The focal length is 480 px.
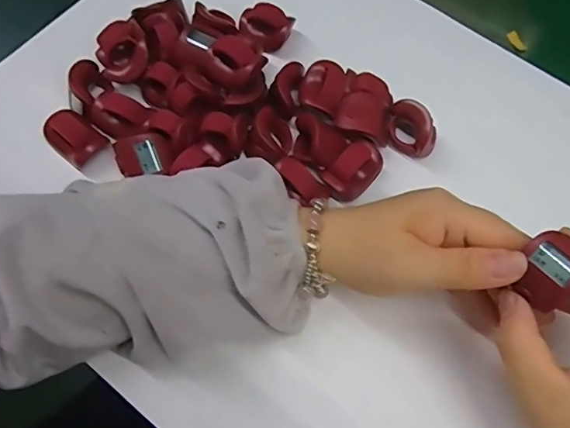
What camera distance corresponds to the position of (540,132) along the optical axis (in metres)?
0.809

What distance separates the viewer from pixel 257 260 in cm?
25.0

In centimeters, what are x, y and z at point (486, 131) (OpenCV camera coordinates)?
(35.5, -14.5, 83.5)

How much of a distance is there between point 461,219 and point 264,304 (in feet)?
0.369

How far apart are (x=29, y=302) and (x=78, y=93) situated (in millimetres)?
169

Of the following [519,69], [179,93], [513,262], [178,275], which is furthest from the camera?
[519,69]

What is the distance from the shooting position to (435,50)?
0.808 metres

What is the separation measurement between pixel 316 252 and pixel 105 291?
0.111 metres

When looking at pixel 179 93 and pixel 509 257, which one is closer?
pixel 509 257

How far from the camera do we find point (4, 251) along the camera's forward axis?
0.801 feet

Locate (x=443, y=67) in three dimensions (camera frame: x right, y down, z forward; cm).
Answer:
(26.9, -24.6, 80.6)

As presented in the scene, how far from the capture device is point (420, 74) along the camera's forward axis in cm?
82.2

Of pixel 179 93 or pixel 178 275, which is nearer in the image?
pixel 178 275

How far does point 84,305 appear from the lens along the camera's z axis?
0.833 feet

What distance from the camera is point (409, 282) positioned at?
0.246 m

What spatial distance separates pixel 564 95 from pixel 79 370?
795 millimetres

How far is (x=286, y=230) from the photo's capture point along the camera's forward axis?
263 millimetres

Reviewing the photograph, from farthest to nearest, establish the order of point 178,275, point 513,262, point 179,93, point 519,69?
1. point 519,69
2. point 179,93
3. point 178,275
4. point 513,262

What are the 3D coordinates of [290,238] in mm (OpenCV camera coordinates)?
(3, 13, 263)

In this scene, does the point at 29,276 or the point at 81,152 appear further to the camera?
the point at 81,152

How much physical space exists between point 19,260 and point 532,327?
253 millimetres

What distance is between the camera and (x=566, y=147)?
0.782 metres

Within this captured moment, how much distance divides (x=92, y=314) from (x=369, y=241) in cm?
15.0
